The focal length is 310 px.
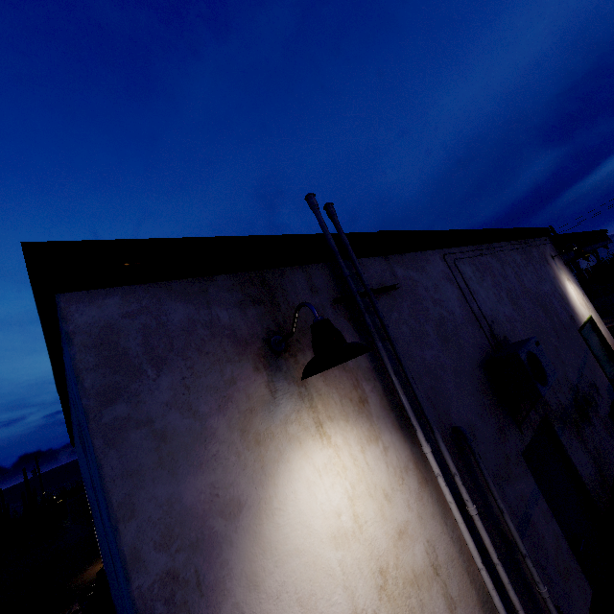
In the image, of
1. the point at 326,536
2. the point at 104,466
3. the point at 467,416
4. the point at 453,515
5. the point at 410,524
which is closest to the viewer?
the point at 104,466

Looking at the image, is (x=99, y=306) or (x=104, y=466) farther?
(x=99, y=306)

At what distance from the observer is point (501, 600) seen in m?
2.43

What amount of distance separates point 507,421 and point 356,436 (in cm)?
235

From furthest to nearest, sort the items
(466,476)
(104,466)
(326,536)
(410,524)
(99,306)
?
(466,476) > (410,524) > (326,536) > (99,306) > (104,466)

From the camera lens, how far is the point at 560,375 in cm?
500

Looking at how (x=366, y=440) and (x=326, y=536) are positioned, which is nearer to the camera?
(x=326, y=536)

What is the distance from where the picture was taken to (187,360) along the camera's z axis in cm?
183

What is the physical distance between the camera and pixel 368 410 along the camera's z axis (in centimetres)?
246

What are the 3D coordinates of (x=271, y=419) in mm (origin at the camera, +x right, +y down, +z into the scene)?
(-231, 723, 1970)

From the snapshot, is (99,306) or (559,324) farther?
(559,324)

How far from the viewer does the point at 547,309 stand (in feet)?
19.6

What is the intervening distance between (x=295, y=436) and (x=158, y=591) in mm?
969

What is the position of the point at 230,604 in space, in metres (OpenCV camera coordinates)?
(-0.37, 1.44, 1.48)

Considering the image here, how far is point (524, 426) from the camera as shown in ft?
12.2

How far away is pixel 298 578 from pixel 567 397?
16.9 ft

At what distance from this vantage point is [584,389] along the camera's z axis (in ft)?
17.6

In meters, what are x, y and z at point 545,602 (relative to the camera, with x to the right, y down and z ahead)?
(2.00, 2.48, 2.57)

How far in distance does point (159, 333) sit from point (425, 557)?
7.89 ft

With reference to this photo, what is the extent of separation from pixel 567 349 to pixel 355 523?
19.2ft

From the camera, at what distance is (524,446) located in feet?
11.6

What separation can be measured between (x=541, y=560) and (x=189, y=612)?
3.29m

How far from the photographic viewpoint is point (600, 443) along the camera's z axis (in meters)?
4.79
